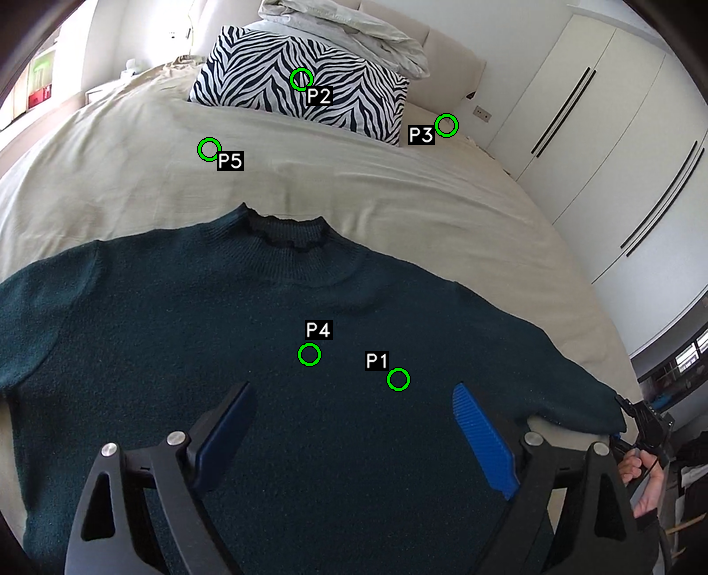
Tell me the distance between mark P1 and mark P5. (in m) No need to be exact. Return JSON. {"value_m": 0.41}
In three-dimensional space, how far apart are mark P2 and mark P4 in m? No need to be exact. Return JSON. {"value_m": 0.68}
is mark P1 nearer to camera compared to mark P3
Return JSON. {"value": true}
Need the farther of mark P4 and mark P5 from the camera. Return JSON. {"value": "mark P5"}
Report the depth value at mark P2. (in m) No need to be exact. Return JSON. {"value_m": 0.50}
